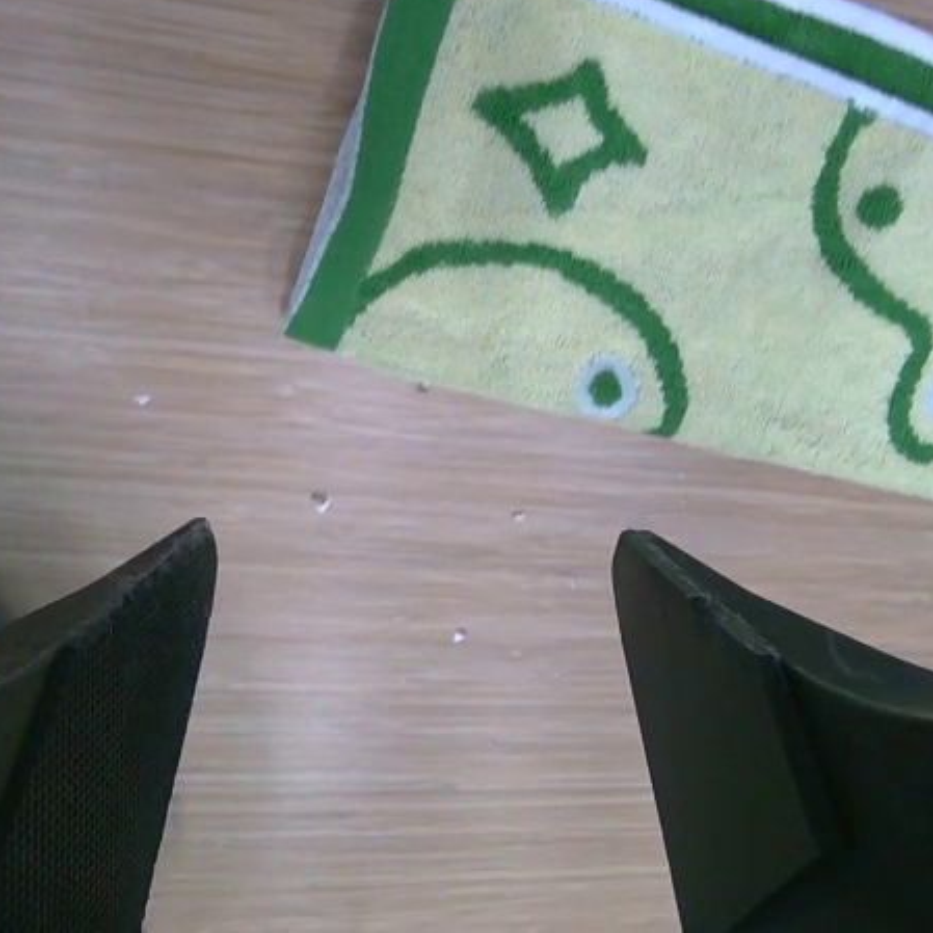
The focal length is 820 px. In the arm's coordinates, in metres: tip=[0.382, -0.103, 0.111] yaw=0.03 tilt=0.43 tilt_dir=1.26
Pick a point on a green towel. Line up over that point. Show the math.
Green towel: pixel (661, 190)
Where the gripper would land: (375, 351)
Gap right in the picture ≈ 0.079 m
Gap up in the picture ≈ 0.044 m
Picture right, in the arm's axes = (cos(yaw), sin(yaw)) = (cos(0.03), sin(0.03)) = (1.000, 0.030)
Picture up, in the arm's axes = (-sin(yaw), cos(yaw)) = (-0.030, 1.000)
Move = gap right · picture right + gap up · picture up = 0.079 · (1.000, 0.030) + 0.044 · (-0.030, 1.000) = (0.078, 0.046) m
Goal = tip + move = (0.382, -0.103) + (0.078, 0.046) = (0.460, -0.057) m
Distance to move = √(0.078² + 0.046²) = 0.091 m
Lined up before the move (within 0.02 m)? 0.091 ≥ 0.02, so no
